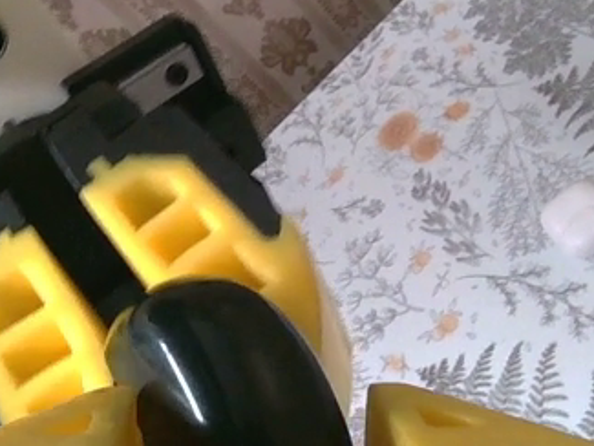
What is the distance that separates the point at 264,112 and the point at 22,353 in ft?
2.331

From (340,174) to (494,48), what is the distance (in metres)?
0.168

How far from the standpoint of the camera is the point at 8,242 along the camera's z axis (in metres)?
0.128

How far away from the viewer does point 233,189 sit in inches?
5.03

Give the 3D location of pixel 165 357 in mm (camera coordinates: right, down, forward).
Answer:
(-16, 16, 86)

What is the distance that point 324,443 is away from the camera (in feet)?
0.275

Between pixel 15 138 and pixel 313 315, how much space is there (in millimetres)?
76

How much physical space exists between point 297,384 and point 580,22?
543 millimetres

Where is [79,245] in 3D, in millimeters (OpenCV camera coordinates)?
(-48, 5, 154)

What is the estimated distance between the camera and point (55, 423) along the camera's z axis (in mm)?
81

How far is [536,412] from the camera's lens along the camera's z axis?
423 mm

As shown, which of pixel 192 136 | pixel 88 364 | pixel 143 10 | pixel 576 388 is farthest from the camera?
pixel 143 10

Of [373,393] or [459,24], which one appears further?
[459,24]

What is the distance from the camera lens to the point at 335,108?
693mm

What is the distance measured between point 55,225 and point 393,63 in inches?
22.06

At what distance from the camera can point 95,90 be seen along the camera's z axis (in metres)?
0.149

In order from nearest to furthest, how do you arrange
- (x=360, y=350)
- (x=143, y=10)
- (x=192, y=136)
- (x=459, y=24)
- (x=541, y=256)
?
(x=192, y=136) < (x=541, y=256) < (x=360, y=350) < (x=459, y=24) < (x=143, y=10)

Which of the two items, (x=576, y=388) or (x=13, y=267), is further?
(x=576, y=388)

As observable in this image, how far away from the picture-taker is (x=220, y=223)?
0.409 feet

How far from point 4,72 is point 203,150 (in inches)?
2.07

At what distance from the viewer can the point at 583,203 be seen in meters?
0.445

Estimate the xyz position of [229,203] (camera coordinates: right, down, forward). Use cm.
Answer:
(-1.2, -0.4, 12.6)
